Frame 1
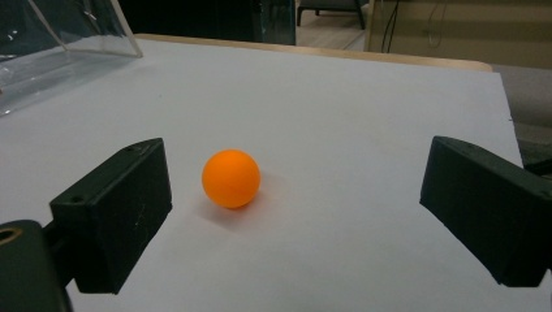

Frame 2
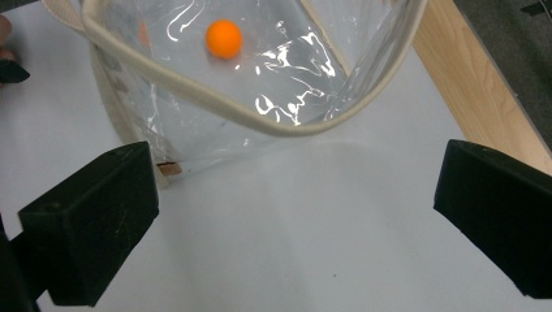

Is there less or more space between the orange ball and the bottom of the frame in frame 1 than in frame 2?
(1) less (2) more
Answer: (1) less
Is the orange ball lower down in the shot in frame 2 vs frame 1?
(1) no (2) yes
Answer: (1) no
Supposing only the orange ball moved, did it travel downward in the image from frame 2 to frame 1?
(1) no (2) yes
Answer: (2) yes
